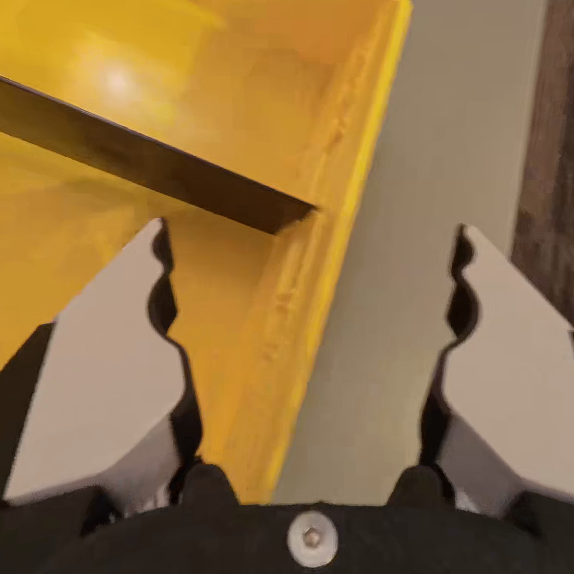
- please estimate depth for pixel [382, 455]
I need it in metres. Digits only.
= 0.271
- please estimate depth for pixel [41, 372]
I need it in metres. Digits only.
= 0.080
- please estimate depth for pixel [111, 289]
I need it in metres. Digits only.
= 0.099
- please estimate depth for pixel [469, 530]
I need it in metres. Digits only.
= 0.052
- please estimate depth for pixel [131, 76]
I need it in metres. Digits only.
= 0.252
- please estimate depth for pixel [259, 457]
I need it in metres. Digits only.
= 0.166
